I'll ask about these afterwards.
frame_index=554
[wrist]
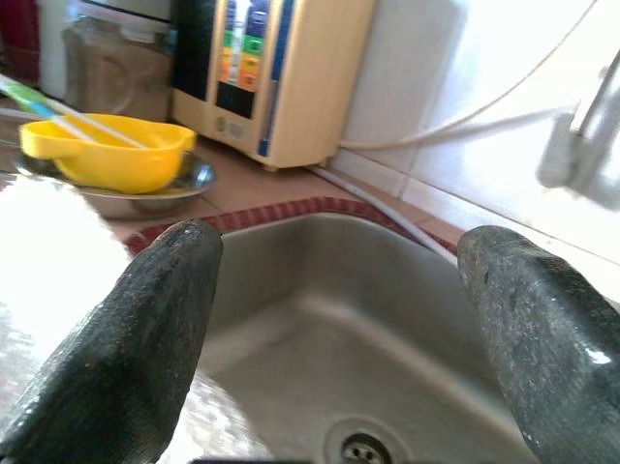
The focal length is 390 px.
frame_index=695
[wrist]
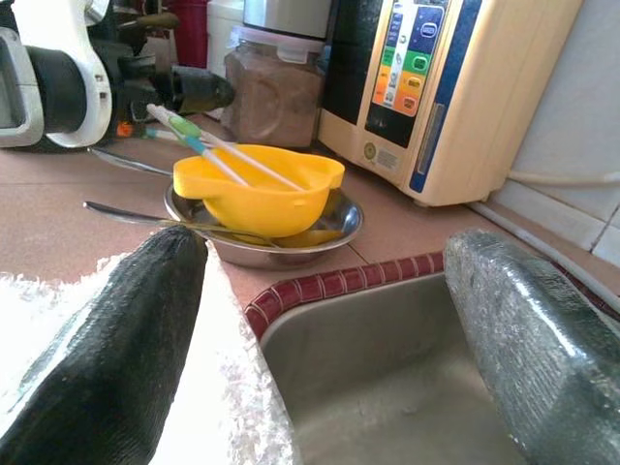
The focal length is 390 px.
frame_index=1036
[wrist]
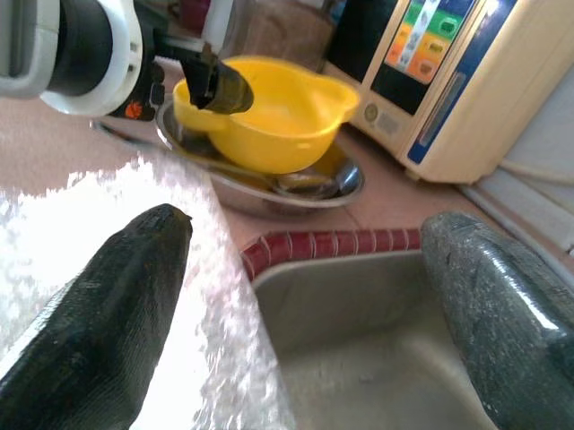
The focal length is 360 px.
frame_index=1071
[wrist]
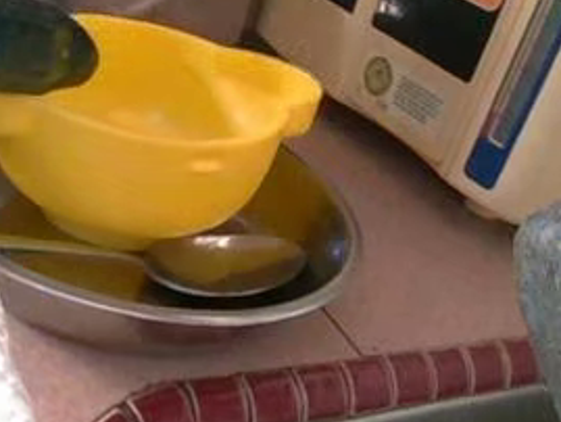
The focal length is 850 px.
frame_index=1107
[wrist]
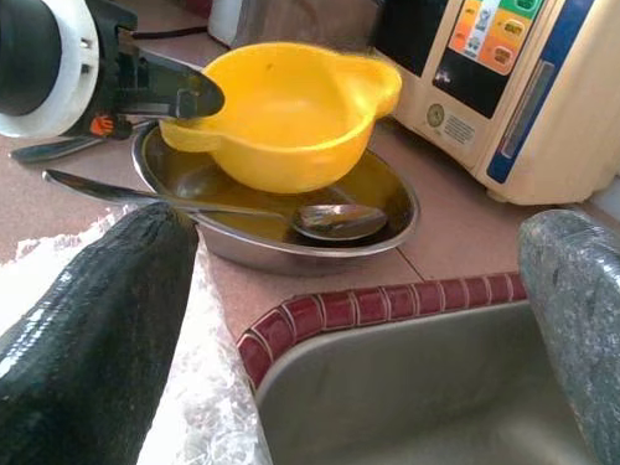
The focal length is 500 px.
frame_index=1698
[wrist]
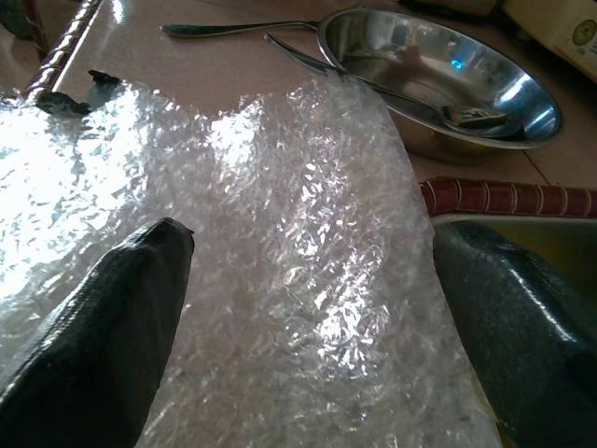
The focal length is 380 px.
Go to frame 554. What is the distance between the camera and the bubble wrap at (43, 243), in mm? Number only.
208
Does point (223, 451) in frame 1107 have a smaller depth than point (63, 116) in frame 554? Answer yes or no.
Yes.
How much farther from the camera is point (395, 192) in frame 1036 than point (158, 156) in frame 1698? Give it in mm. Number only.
227
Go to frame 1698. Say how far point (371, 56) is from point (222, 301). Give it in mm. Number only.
237
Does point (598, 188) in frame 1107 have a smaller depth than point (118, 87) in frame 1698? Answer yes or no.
No.
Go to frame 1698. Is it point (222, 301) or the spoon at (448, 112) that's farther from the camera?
spoon at (448, 112)
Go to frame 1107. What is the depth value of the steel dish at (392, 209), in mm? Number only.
296
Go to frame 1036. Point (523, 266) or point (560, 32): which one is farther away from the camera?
point (560, 32)
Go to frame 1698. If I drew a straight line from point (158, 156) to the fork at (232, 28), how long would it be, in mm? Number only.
183
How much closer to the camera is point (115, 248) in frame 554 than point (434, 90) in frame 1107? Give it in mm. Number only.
200
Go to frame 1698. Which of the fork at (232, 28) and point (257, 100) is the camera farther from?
fork at (232, 28)
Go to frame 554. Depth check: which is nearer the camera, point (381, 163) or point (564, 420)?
point (564, 420)
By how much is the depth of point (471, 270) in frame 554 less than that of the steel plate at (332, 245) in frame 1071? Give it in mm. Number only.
205
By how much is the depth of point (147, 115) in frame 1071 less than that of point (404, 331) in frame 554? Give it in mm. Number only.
152
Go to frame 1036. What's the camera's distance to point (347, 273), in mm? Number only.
278
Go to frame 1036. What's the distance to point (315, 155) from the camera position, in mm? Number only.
258
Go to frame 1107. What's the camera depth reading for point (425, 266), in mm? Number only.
299
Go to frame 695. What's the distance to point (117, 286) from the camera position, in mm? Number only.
67
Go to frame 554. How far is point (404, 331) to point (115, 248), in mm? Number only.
367
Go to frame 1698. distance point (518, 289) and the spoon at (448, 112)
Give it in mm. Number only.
194
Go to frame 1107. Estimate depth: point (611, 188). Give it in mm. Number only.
444
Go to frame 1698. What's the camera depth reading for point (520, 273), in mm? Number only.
67
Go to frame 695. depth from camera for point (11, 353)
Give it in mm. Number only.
164
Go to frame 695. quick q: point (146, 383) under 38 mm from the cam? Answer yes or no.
No.
